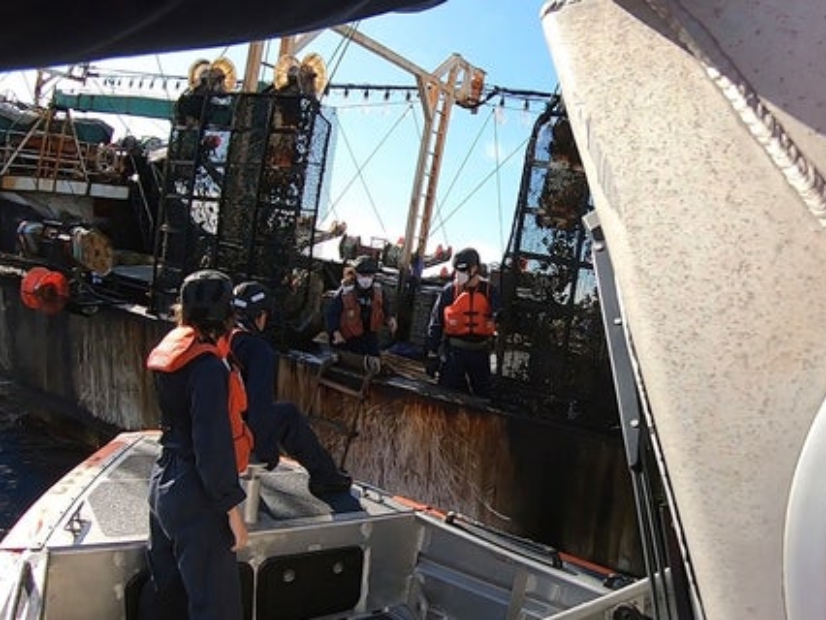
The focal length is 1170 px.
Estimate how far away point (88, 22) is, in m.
2.62
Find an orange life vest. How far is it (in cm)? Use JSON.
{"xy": [235, 382], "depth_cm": 498.3}
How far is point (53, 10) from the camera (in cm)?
258.1
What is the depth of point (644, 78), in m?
2.73
